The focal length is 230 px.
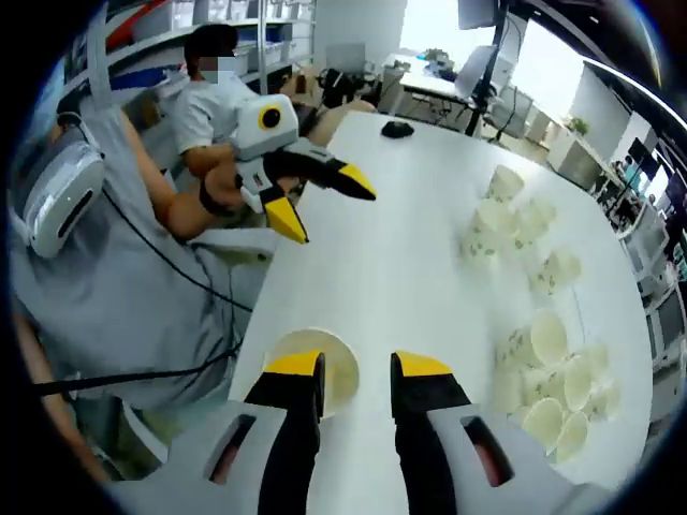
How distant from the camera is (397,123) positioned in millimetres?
543

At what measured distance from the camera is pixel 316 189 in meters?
0.394

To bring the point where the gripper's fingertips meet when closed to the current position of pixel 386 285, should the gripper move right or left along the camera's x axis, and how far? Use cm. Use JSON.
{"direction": "right", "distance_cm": 3.1}

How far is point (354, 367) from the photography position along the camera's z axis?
152mm

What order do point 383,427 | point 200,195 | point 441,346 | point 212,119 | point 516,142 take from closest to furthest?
1. point 383,427
2. point 441,346
3. point 200,195
4. point 212,119
5. point 516,142

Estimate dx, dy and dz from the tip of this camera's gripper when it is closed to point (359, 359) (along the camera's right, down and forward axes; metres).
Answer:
(-0.007, 0.068, 0.106)

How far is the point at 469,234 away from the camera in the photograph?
29.9 cm

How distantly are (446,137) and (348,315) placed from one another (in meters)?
0.594

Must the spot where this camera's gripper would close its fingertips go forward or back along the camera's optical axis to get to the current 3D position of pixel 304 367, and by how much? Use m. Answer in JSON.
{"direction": "back", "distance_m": 0.038}

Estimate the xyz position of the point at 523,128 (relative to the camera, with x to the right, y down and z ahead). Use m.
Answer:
(2.105, -1.524, 1.945)

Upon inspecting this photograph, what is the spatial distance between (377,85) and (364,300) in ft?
8.913

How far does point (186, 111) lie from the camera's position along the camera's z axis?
55.8cm

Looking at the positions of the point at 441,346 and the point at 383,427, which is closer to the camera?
the point at 383,427

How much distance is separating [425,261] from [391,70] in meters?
2.037

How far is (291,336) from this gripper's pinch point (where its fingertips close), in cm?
7.3

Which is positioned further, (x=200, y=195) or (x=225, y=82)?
(x=225, y=82)

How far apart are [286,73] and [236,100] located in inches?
79.86

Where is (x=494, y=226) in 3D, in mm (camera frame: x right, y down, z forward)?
(190, -31, 267)

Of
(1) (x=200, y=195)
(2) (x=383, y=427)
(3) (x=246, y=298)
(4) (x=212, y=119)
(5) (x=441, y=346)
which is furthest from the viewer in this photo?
(4) (x=212, y=119)

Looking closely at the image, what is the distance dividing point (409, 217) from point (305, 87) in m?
2.965

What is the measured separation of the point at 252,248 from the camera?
0.460 meters

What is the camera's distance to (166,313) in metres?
0.252

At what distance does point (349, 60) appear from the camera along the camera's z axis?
6.918 feet

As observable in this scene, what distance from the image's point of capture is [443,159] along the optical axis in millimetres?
500

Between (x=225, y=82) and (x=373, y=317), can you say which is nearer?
(x=373, y=317)

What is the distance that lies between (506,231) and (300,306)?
294 millimetres

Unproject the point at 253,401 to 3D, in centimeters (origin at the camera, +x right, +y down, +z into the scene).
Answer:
(-3.6, 5.5, 6.2)
